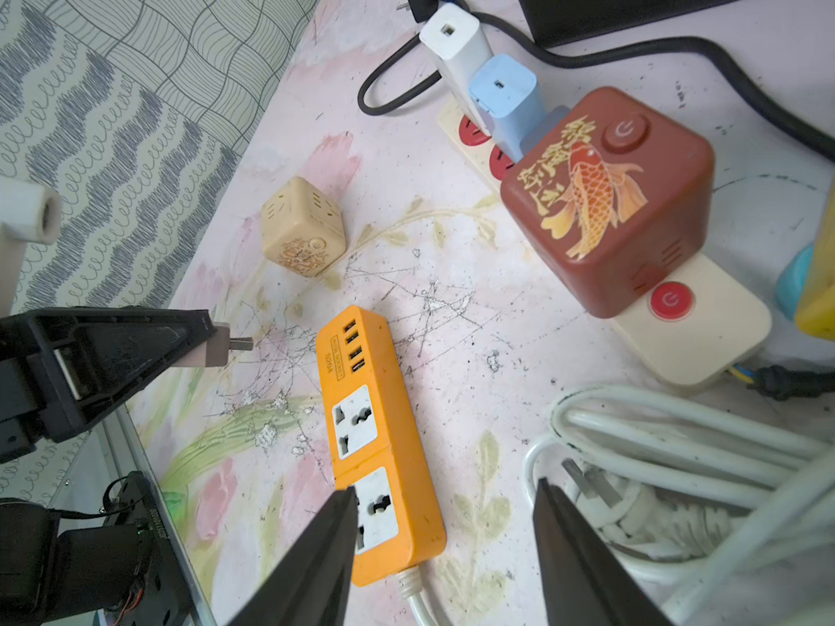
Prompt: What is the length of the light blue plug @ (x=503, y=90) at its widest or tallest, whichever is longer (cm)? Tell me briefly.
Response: 4.6 cm end to end.

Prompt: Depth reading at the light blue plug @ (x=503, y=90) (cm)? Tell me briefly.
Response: Somewhere near 18.5 cm.

